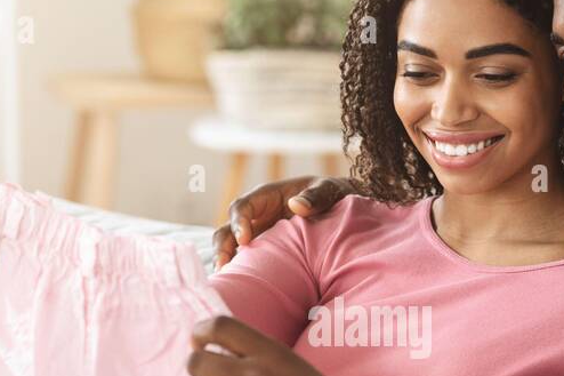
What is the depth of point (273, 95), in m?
3.904
